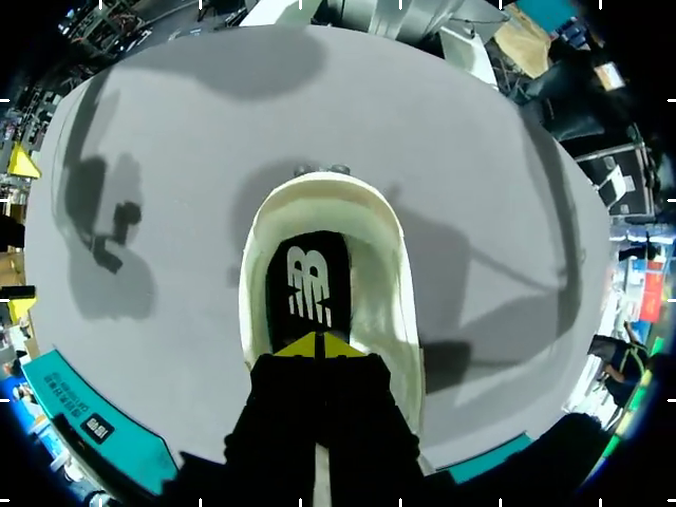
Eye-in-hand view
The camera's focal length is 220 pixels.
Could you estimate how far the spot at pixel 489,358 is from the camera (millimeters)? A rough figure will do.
approx. 204 millimeters
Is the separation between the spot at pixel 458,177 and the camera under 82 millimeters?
no
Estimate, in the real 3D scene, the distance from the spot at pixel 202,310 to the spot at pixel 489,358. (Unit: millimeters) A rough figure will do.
approx. 329 millimeters
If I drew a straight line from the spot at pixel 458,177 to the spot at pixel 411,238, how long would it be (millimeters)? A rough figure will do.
approx. 85 millimeters
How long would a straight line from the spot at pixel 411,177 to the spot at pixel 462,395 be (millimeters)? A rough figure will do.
approx. 267 millimeters
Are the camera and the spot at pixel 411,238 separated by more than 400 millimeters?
no
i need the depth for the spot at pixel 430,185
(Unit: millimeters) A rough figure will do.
approx. 188 millimeters
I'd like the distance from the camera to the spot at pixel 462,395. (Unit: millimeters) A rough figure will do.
approx. 204 millimeters
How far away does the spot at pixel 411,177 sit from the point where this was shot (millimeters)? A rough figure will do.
approx. 186 millimeters
